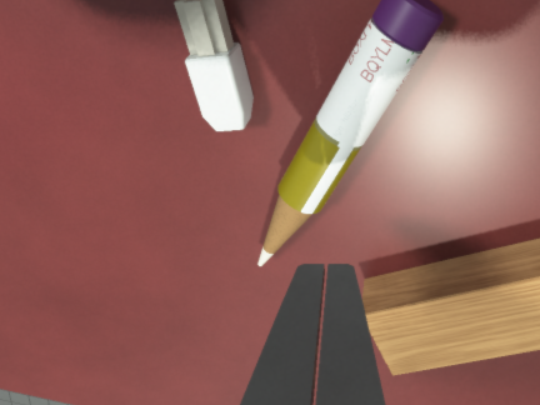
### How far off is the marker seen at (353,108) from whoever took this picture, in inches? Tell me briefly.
The distance from the camera to the marker seen at (353,108) is 6 inches.

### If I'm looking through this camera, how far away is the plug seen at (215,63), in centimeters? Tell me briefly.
From where the picture was taken, the plug seen at (215,63) is about 15 centimeters away.

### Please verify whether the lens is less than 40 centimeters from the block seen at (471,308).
Yes.

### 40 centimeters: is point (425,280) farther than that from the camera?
No.

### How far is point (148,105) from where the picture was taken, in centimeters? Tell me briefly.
Point (148,105) sits 18 centimeters from the camera.

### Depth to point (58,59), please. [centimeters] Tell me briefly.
Relative to the camera, point (58,59) sits at a depth of 18 centimeters.

